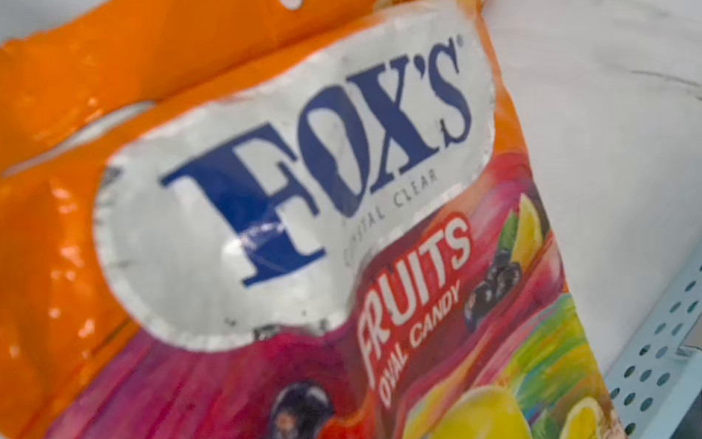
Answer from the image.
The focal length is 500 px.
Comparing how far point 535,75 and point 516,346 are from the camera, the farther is point 535,75.
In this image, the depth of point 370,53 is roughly 9.1 centimeters.
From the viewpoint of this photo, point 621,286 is 29.2 centimeters away.
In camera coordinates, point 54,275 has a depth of 6.4 centimeters.
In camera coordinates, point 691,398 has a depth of 20.2 centimeters.
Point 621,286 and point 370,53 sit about 26.8 centimeters from each other.
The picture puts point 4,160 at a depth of 6.5 centimeters.
